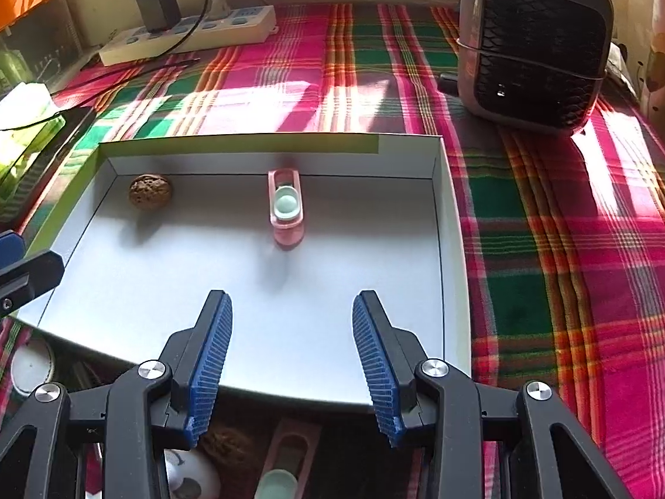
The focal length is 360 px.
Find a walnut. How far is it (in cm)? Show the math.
Location: (150, 189)
Endpoints: (150, 174), (150, 211)
Span in pixels = 211 - 174 = 37 px
Actual span ≈ 2.4 cm
Distance from the camera = focal length * actual span / span in pixels = 360 * 2.4 / 37 = 23.4 cm
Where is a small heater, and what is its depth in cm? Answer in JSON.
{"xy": [535, 51], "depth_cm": 18.4}
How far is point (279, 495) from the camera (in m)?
0.104
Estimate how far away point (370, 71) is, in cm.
31.3
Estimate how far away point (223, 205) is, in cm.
22.9
